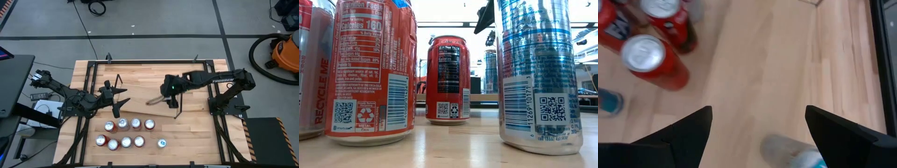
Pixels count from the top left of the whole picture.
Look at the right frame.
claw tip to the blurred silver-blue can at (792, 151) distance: 3.7 in
